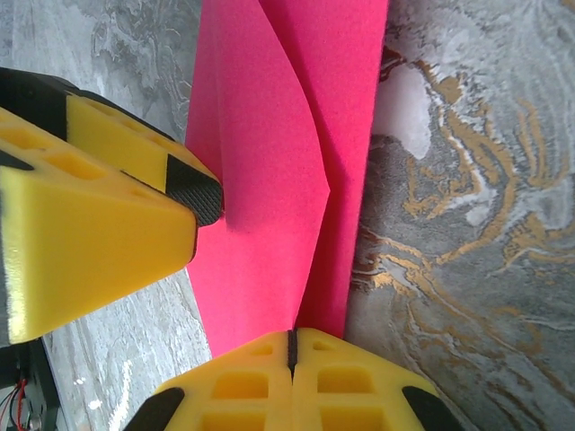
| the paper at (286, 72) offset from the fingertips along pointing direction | 3.0 cm |
